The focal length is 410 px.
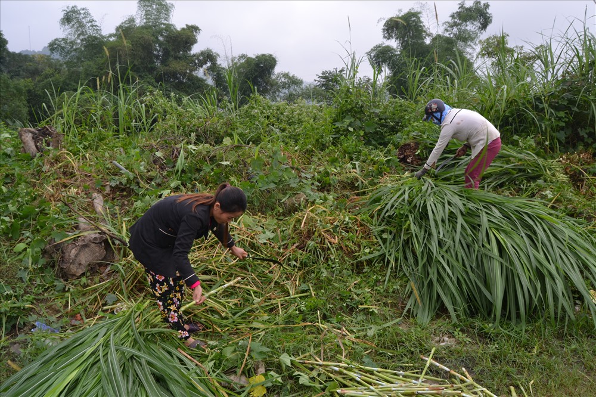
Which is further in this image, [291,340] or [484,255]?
[484,255]

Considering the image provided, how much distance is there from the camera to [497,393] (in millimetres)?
2646

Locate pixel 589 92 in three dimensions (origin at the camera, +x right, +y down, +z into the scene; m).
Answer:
(3.85, -1.39, 5.45)

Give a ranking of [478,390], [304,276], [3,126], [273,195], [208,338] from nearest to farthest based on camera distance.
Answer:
[478,390]
[208,338]
[304,276]
[273,195]
[3,126]

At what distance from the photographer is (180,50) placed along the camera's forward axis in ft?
59.4

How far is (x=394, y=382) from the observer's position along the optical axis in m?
2.54

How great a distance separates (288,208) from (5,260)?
264 cm

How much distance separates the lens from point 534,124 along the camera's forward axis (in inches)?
220

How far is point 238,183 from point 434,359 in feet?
8.38

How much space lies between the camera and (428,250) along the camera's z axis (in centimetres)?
363

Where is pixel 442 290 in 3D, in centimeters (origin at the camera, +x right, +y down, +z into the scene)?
(119, 76, 341)

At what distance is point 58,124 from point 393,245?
184 inches

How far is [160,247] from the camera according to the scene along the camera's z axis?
8.86ft

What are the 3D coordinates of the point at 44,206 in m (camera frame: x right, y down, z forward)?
(-2.50, 0.08, 4.08)

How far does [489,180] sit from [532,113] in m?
1.35

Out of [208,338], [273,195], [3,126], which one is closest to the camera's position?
[208,338]

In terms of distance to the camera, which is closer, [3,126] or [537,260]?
[537,260]

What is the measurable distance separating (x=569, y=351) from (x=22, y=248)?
14.8 feet

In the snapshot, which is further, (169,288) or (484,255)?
(484,255)

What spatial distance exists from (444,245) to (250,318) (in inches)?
69.6

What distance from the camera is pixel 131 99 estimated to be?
627 centimetres

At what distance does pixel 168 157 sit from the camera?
4.97m

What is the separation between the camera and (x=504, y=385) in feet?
8.85
